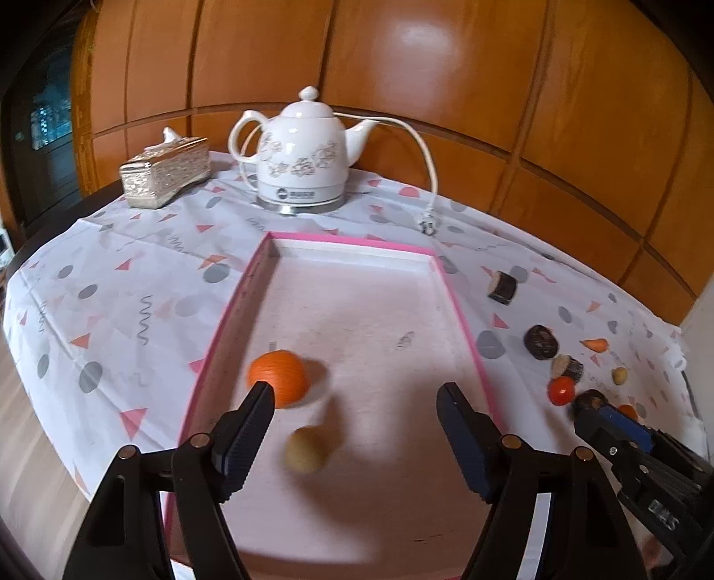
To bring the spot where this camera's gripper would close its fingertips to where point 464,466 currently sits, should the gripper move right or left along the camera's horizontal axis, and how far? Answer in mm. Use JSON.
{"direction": "right", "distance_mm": 38}

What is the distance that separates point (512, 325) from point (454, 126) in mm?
362

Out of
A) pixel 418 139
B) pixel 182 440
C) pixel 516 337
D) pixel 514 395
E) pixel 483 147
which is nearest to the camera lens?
pixel 182 440

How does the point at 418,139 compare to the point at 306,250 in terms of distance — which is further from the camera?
the point at 418,139

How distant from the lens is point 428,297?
10.97 inches

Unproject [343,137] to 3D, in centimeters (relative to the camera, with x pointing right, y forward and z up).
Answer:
(-1.6, 35.1, 25.8)

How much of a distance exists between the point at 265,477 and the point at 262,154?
1.305ft

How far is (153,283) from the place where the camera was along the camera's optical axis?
0.792 ft

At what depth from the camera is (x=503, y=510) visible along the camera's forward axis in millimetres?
45

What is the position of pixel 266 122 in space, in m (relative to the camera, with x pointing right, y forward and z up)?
(-0.135, 0.333, 0.288)

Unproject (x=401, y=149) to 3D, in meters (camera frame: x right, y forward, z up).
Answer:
(0.088, 0.444, 0.302)

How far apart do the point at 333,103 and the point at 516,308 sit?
0.483 m

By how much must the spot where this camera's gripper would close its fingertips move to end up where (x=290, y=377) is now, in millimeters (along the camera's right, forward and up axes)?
(-36, 22, -4)

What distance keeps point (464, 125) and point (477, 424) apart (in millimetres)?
496

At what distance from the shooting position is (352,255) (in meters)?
0.298

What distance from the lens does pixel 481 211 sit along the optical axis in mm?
470

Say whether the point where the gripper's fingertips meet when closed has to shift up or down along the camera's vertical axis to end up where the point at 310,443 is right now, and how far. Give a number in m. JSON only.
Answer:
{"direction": "down", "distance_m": 0.041}

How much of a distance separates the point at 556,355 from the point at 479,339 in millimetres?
130

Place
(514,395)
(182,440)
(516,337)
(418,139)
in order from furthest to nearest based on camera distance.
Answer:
(418,139) → (516,337) → (514,395) → (182,440)

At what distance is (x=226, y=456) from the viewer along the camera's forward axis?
2.59 inches

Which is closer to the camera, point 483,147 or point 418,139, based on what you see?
point 418,139

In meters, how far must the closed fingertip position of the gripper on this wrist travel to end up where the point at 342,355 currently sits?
0.081

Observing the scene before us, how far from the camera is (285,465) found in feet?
0.468

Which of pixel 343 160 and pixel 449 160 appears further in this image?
pixel 449 160

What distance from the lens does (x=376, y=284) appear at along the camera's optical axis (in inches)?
11.06

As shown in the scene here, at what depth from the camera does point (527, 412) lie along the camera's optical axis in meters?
0.190

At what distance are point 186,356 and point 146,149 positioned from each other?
0.450m
